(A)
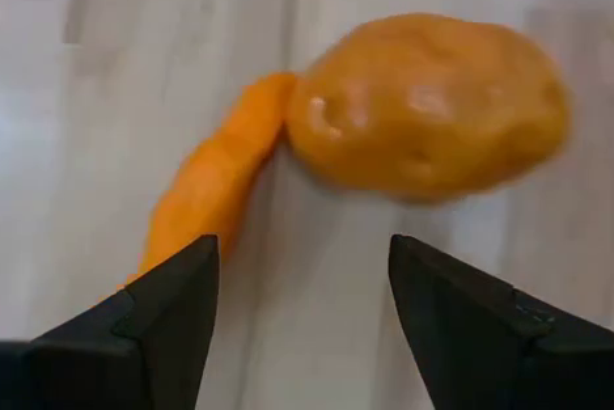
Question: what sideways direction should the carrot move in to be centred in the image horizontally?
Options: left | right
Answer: right

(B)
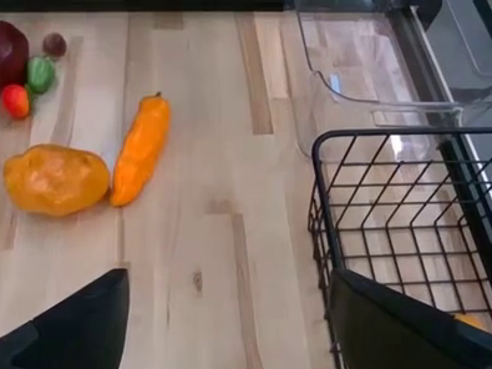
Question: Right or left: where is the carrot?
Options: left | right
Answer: left

